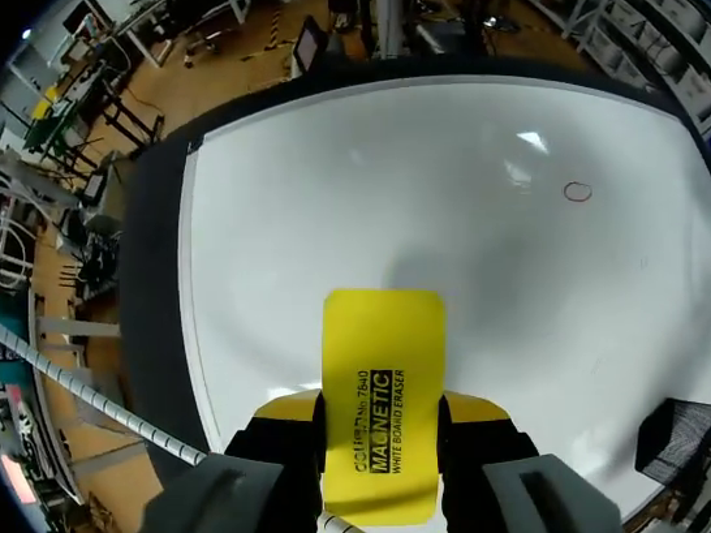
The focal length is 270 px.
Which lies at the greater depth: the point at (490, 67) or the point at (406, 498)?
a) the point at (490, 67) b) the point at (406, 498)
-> a
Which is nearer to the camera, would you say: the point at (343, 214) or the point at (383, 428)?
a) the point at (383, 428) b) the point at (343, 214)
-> a
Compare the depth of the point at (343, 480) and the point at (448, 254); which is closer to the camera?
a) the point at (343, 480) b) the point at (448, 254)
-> a
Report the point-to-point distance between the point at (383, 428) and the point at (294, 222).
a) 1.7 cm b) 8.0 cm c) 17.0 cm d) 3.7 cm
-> c
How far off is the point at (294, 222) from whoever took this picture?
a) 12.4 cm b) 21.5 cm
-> b
